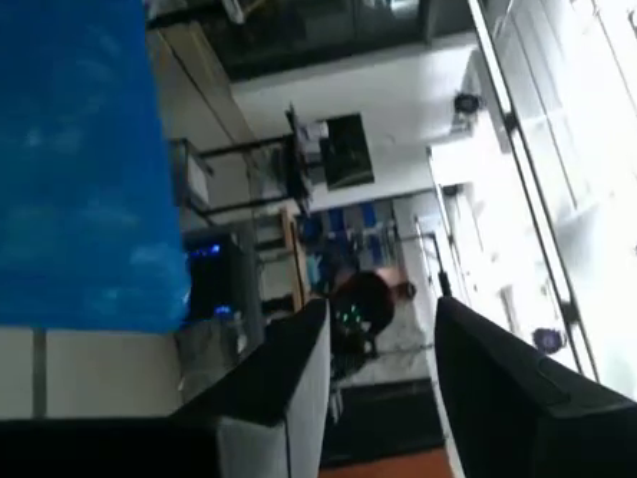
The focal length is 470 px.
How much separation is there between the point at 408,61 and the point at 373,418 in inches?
158.66

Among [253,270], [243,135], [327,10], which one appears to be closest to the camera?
[253,270]

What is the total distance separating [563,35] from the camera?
3455mm

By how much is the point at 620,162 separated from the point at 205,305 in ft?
9.374

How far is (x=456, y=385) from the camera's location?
0.279 feet

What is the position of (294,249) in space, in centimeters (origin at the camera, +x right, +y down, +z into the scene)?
(-15.6, 6.8, 317.1)

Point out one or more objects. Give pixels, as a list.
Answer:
- case (20, 148)

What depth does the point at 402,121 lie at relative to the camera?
577.9cm

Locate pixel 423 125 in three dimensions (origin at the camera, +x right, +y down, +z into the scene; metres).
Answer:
(1.344, -1.439, 5.828)

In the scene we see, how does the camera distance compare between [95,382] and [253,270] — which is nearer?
[95,382]

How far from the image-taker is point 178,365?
3.050 metres

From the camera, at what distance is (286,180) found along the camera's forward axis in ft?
11.272

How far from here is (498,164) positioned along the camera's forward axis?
4.921 m

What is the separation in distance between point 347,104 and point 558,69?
2.591m

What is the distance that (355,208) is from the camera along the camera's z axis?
18.466 feet

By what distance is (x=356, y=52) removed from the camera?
17.536 feet

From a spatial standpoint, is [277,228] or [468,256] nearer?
[277,228]

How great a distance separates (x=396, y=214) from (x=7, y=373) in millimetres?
4421
